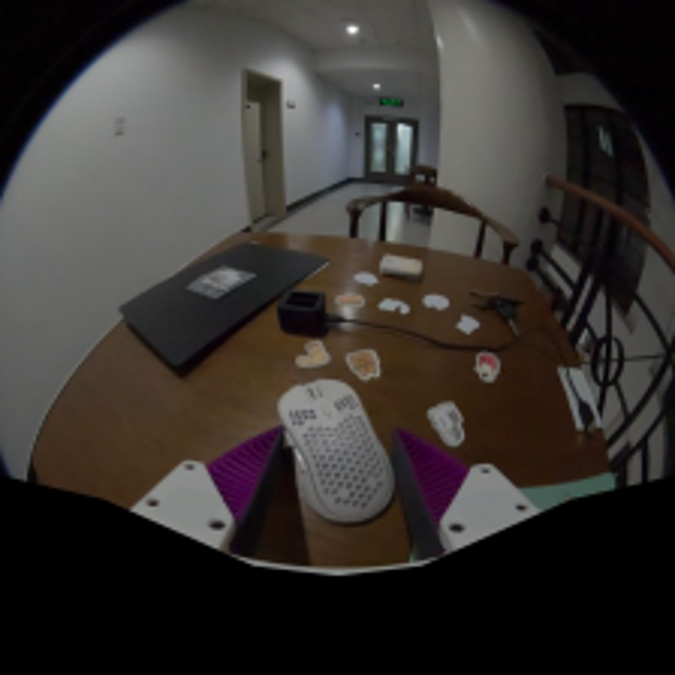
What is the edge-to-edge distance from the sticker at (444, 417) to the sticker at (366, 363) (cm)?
6
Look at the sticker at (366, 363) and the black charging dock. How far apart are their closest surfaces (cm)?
4
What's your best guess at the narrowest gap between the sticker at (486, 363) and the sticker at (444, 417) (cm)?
5
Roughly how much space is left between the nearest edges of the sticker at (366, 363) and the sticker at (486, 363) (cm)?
11
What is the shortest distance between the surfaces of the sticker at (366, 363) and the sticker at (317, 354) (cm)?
2
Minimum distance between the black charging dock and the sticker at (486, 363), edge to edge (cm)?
18
